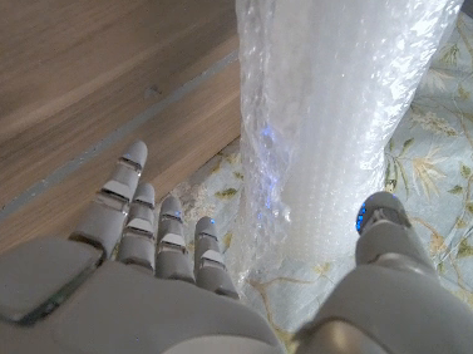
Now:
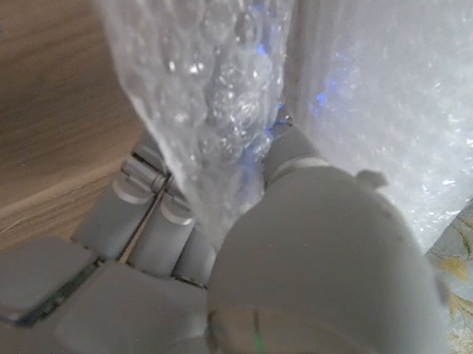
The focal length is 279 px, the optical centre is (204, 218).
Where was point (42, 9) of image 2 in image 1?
out of view
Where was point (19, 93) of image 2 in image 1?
out of view
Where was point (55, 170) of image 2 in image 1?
out of view
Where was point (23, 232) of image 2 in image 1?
out of view
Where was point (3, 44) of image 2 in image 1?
out of view
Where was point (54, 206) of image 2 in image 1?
out of view
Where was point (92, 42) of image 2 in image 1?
out of view
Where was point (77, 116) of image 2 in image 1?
out of view
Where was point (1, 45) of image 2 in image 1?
out of view
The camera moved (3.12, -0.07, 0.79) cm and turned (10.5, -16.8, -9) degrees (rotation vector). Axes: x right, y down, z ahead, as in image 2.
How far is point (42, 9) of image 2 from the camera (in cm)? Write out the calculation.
Match in image 1: out of view, so can't triangulate
Estimated depth ≈ 16.0 cm
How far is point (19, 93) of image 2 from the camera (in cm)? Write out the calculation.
Match in image 1: out of view, so can't triangulate
Estimated depth ≈ 18.5 cm
